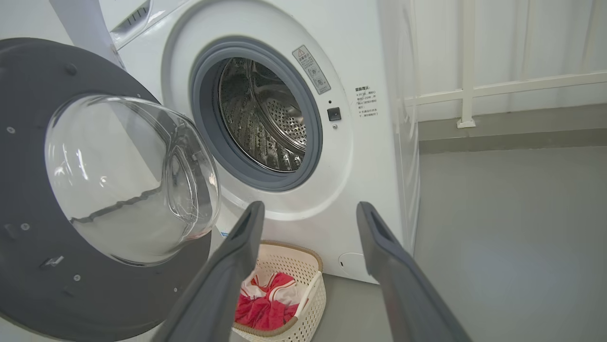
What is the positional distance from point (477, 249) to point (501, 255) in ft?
0.168

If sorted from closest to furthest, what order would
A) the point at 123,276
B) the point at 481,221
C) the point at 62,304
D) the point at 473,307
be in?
the point at 62,304 < the point at 123,276 < the point at 473,307 < the point at 481,221

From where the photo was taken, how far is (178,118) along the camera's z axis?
408mm

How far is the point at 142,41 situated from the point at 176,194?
0.353 metres

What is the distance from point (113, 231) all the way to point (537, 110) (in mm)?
1490

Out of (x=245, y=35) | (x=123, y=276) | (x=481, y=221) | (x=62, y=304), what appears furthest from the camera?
(x=481, y=221)

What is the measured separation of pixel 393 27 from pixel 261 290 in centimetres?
63.2

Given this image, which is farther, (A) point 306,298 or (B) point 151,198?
(A) point 306,298

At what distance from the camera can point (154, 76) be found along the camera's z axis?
0.515m

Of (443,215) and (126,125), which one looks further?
(443,215)

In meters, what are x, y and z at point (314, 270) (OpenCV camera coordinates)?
(0.032, 0.252, 0.586)

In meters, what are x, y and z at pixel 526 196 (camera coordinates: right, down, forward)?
(0.685, 0.081, 0.683)

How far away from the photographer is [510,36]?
0.840 m

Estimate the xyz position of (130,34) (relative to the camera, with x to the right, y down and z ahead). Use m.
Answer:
(-0.368, -0.290, 0.483)

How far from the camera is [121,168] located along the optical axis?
31.9cm

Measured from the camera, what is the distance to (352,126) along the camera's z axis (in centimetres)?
39.0

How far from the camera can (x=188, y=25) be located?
431 mm

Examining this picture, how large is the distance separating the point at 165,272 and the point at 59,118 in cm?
25.4

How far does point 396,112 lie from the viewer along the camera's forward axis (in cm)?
36.0

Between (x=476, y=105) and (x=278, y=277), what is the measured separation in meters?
1.152

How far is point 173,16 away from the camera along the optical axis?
1.371 feet

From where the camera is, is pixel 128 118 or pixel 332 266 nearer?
pixel 128 118

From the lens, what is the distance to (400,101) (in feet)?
1.300
